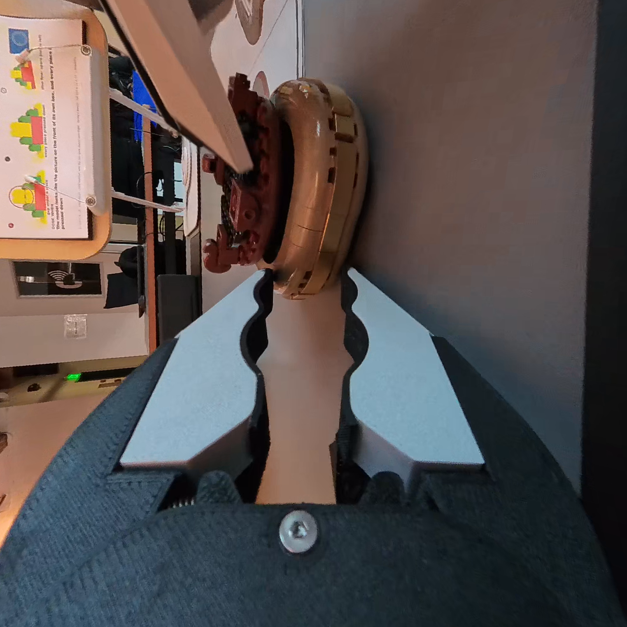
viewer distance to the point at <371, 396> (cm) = 8
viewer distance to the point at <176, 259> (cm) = 167
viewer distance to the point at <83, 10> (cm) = 42
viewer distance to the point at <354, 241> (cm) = 15
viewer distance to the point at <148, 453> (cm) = 7
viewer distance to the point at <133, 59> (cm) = 11
